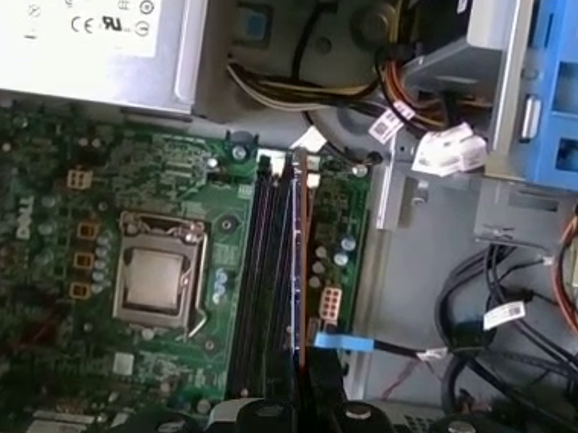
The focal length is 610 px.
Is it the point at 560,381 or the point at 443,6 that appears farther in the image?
the point at 560,381

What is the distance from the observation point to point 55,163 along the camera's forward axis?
0.351 metres

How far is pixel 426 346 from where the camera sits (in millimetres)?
393

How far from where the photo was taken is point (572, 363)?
0.371m

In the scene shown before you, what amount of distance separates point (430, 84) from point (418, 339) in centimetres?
16.3

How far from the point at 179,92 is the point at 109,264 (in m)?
0.180

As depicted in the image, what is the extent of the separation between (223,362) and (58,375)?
0.330ft

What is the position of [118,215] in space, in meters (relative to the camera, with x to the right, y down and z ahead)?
(-0.103, -0.001, 0.356)

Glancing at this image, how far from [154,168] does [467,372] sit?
0.743ft

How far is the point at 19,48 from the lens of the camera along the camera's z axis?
0.205 m

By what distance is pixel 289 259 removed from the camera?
35.8cm

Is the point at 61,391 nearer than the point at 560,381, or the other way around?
the point at 61,391

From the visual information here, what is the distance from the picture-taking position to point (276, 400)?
0.128 meters

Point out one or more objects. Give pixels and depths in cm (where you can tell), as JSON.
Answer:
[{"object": "ram", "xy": [301, 273]}, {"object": "CPU socket", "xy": [162, 279], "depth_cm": 35.7}]

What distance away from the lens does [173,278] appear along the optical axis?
358mm

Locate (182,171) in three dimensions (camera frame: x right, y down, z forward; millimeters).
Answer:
(-64, -27, 355)

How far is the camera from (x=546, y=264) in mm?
386

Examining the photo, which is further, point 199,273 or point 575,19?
point 199,273
